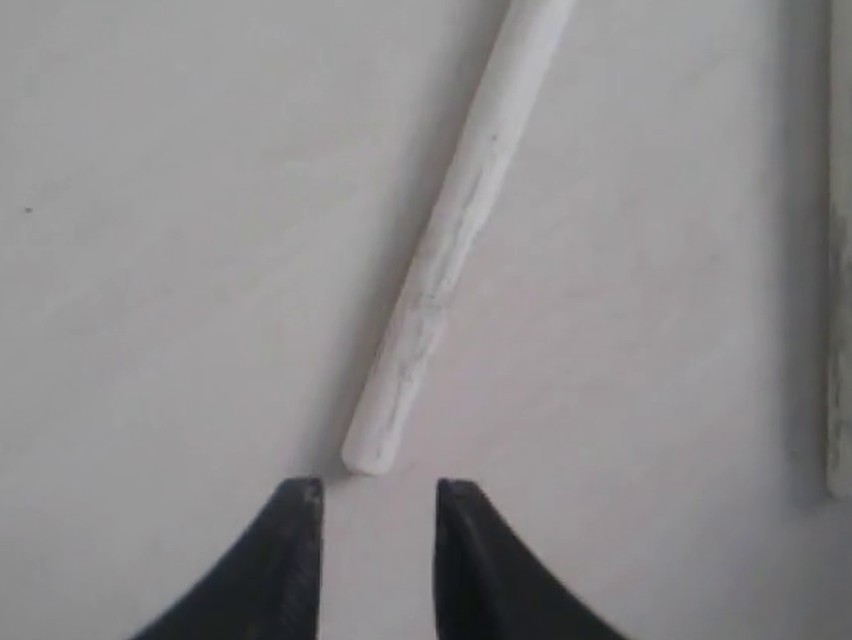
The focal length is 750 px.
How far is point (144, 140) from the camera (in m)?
0.183
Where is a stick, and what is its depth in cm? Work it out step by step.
Pixel: (533, 23)
Edges: (429, 222), (473, 239)
Size in the image = √((473 - 429)² + (239 - 222)²) = 47 px
True size ≈ 1.2 cm
Depth = focal length · true size / size in the image = 750 · 1.2 / 47 = 19.1 cm
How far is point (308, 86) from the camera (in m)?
0.184
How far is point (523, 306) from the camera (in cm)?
20.4
